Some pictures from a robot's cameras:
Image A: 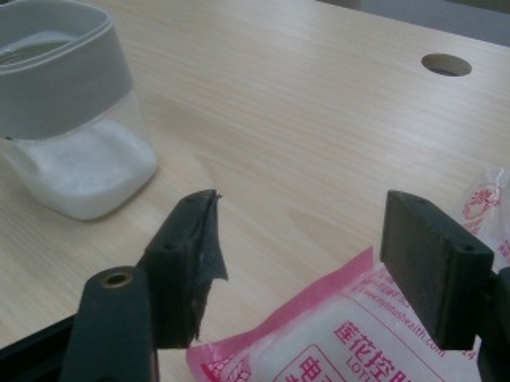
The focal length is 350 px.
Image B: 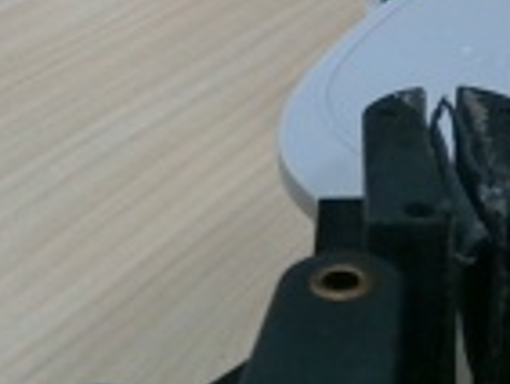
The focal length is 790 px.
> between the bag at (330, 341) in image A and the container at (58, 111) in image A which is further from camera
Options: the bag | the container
the container
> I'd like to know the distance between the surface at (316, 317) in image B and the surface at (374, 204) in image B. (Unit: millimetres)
18 mm
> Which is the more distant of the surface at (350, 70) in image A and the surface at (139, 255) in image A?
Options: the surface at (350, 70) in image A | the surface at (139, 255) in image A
the surface at (350, 70) in image A
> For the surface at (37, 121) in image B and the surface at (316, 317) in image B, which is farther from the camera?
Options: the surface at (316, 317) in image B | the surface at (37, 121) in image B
the surface at (37, 121) in image B
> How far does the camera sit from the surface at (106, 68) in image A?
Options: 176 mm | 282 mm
176 mm
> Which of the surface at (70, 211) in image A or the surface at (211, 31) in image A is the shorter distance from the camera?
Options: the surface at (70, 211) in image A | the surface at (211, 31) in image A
the surface at (70, 211) in image A
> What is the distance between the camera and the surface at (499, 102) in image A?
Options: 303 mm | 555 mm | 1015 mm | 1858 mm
303 mm
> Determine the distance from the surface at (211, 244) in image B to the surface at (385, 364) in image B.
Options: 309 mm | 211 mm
211 mm
